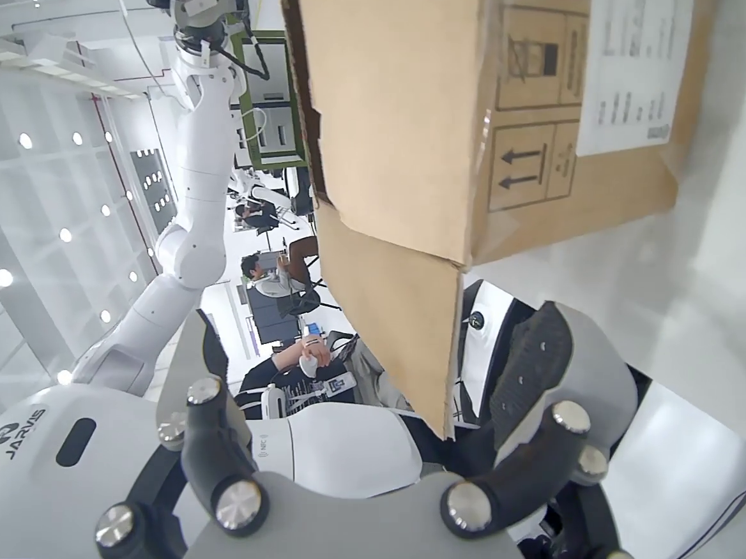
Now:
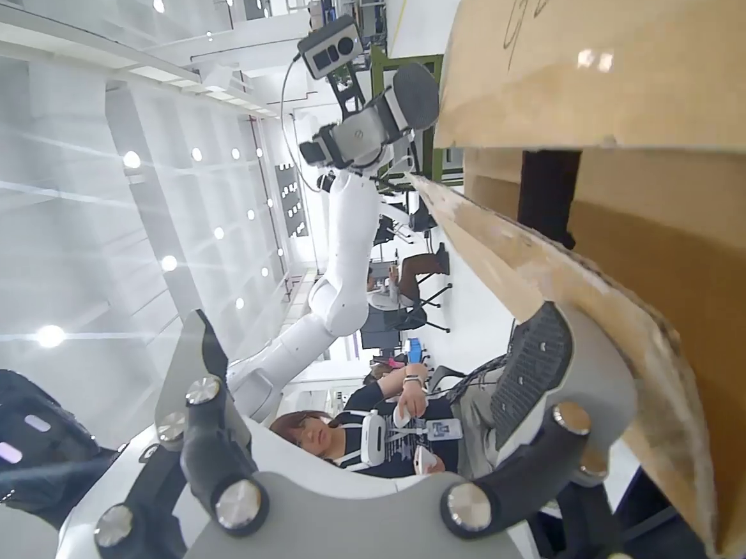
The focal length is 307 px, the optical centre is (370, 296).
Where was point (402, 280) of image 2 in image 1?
[291, 264]
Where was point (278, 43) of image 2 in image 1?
[122, 12]
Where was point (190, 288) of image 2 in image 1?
[36, 305]
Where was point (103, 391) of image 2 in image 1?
out of view
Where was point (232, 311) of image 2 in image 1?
[97, 325]
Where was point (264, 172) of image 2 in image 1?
[117, 160]
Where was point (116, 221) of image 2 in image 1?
out of view
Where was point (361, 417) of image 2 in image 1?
[258, 394]
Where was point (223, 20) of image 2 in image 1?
out of view
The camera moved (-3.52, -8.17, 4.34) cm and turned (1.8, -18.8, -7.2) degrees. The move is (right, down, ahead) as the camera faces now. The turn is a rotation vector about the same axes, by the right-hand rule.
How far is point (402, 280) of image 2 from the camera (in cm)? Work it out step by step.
Same point in image 1: (291, 264)
Lens distortion: small
Without the rotation = (291, 264) rotated by (-1.8, 18.8, 7.2) degrees = (397, 271)
Shift in y = 271 − 280 = -9 px, too small to triangulate
Depth by eye ≈ 338.1 cm
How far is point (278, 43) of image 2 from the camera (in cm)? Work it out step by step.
Same point in image 1: (122, 12)
Lens distortion: too large to triangulate
Depth by eye ≈ 496.4 cm
